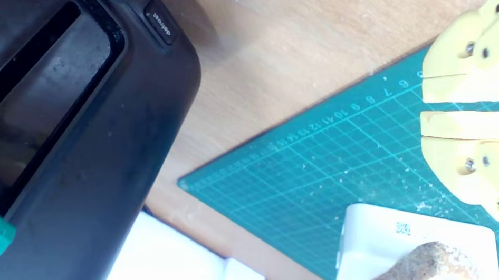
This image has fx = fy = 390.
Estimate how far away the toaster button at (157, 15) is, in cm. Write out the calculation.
Actual span ≈ 2.8 cm
Edge pixels: (148, 3), (174, 38)
Span in the image = √((174 - 148)² + (38 - 3)²) = 44 px
Distance from the camera = focal length × actual span / span in the image = 390 × 2.8 / 44 = 24.8 cm
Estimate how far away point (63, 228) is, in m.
0.176
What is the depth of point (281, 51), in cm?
30.3
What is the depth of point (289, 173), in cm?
41.6
